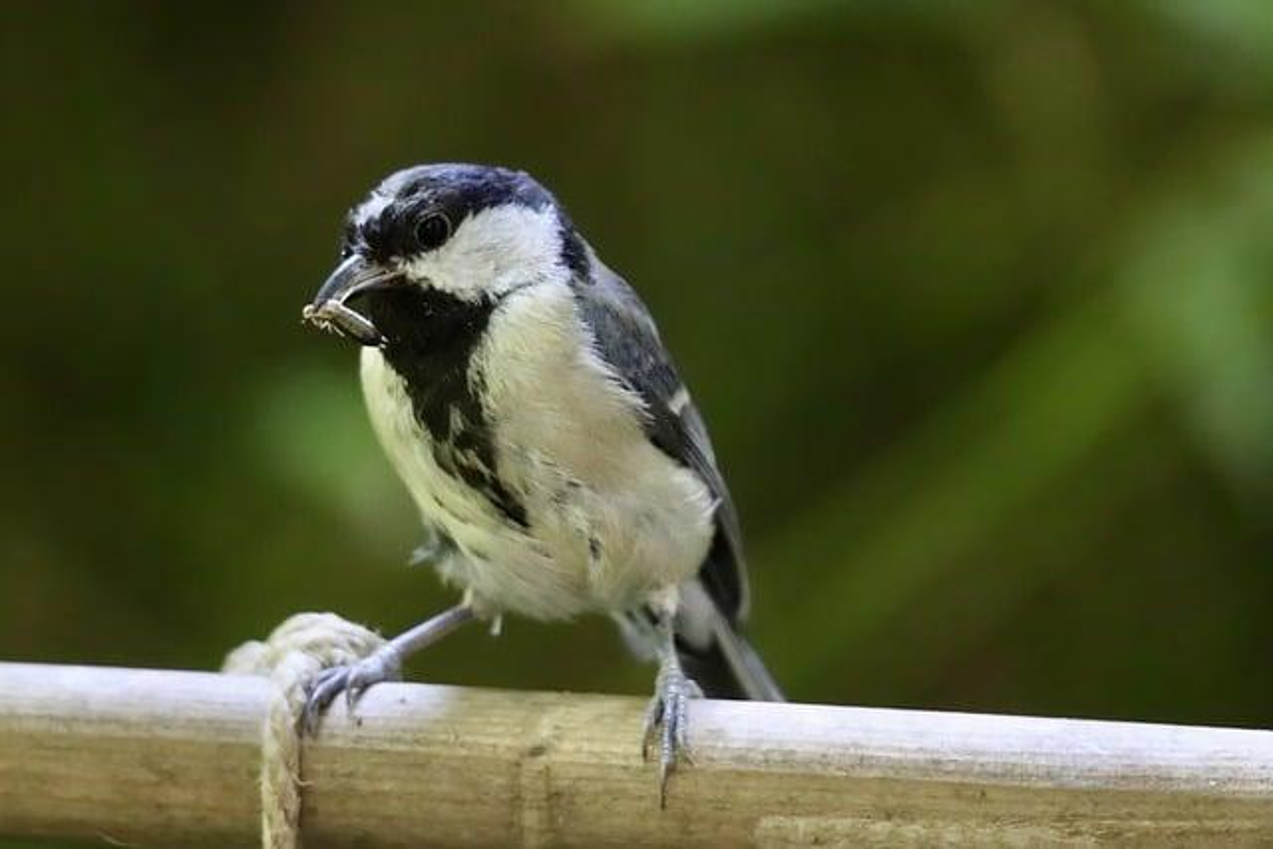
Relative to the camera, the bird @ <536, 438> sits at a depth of 32.6 centimetres.
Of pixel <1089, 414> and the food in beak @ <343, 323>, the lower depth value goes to the food in beak @ <343, 323>.
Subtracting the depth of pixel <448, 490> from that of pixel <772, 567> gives 12.9 centimetres.
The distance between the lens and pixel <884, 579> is 43.9 centimetres.
